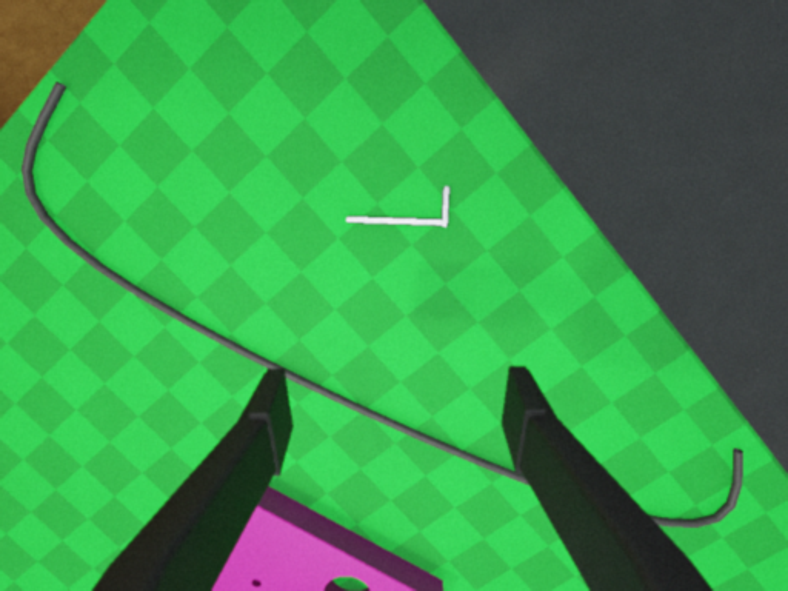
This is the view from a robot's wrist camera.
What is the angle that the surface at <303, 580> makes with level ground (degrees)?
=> 0
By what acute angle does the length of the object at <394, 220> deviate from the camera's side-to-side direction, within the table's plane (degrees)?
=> 2
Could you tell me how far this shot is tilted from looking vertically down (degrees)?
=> 14
